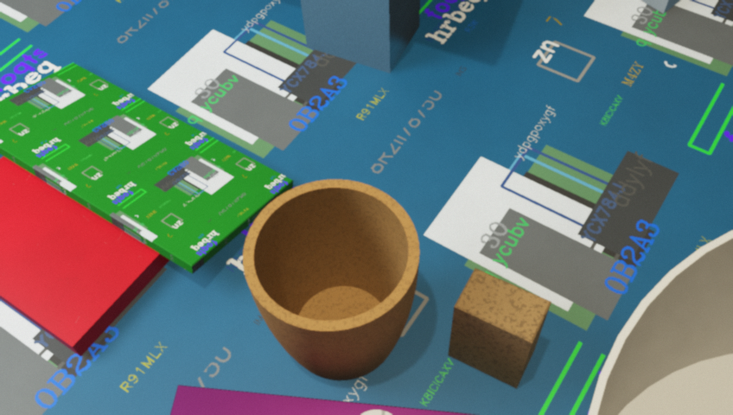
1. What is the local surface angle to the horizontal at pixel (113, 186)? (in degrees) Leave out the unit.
14
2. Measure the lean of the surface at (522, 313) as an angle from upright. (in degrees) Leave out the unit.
90
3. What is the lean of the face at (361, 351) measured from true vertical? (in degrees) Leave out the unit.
5
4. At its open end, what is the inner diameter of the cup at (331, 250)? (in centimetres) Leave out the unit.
6.6
